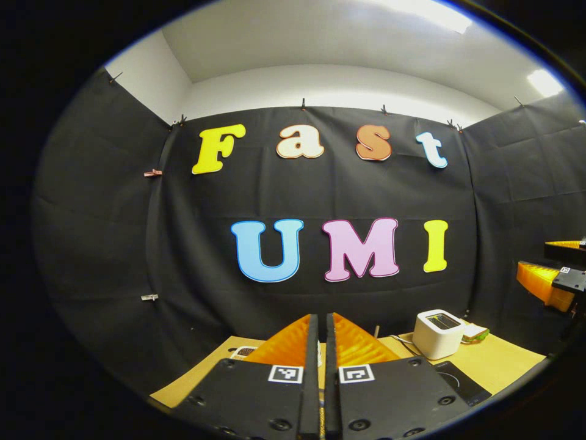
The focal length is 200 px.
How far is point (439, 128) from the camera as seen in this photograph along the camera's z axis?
0.864 meters

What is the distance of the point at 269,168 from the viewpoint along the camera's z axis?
892 mm

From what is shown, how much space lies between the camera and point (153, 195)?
33.54 inches

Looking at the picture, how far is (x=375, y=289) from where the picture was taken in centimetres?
78.8

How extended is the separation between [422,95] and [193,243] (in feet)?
6.228

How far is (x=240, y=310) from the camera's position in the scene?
2.633 ft

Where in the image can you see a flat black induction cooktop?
(464, 384)

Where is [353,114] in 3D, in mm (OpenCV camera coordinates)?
(313, -674, 908)

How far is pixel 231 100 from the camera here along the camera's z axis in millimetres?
1020

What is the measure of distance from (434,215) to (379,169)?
1.285 feet

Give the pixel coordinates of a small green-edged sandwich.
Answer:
[475,332]

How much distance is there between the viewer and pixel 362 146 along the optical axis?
88.7cm

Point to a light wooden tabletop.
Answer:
[502,360]

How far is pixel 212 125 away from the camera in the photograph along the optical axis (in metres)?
0.942

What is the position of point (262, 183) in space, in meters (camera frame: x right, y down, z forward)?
(-0.146, -0.193, 0.885)

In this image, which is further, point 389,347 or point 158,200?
point 158,200

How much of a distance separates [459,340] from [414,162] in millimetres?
967

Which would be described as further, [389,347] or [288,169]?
[288,169]

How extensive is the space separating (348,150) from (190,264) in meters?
0.988

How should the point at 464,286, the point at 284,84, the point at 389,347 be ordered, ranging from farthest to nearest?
1. the point at 284,84
2. the point at 464,286
3. the point at 389,347
